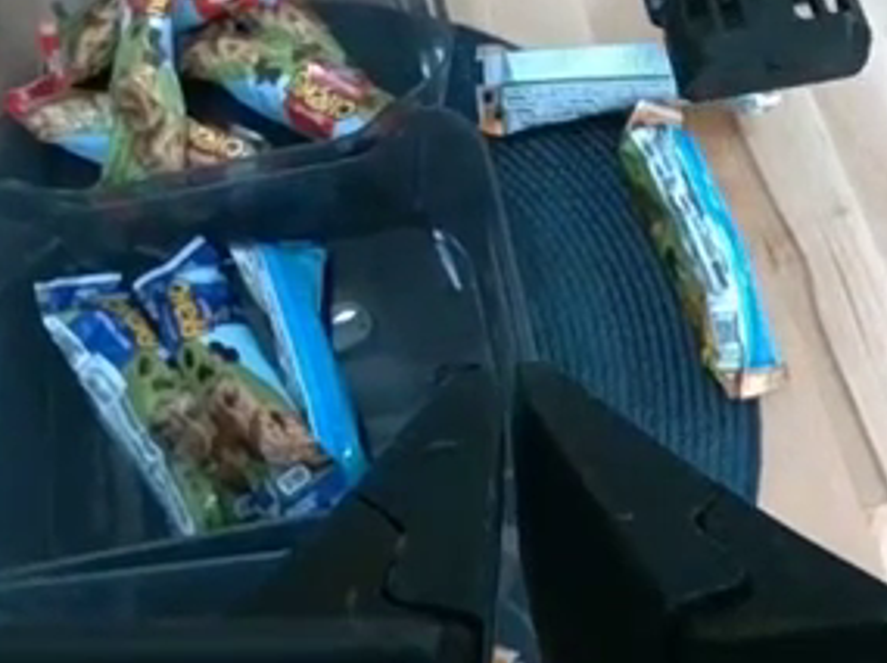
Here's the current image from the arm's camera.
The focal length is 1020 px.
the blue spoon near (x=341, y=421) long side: not found
the light blue granola bar near (x=698, y=250) measured length: 13cm
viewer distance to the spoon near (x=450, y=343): not in frame
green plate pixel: not in frame
